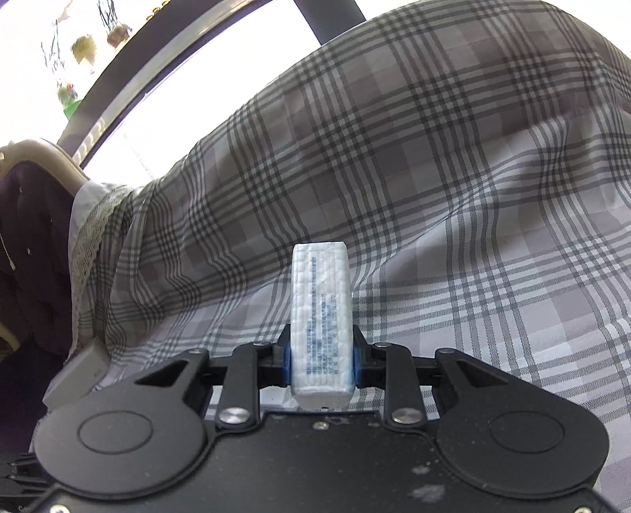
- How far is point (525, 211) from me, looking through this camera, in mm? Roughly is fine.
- 204 mm.
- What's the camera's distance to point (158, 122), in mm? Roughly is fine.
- Roughly 502 mm.
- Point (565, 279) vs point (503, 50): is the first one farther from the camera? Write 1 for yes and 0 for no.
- 0
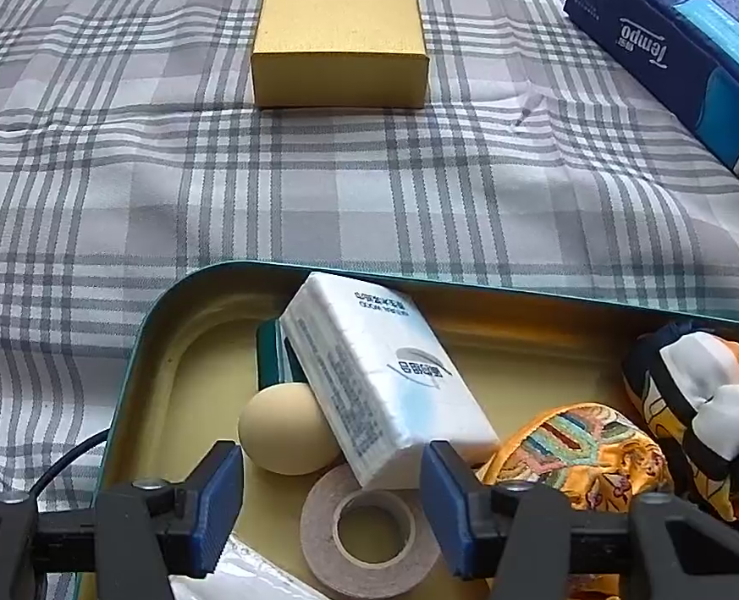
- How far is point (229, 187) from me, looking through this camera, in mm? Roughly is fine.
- 285 mm.
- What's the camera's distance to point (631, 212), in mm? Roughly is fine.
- Roughly 277 mm.
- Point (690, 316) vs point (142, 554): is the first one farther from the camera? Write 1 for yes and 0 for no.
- 1
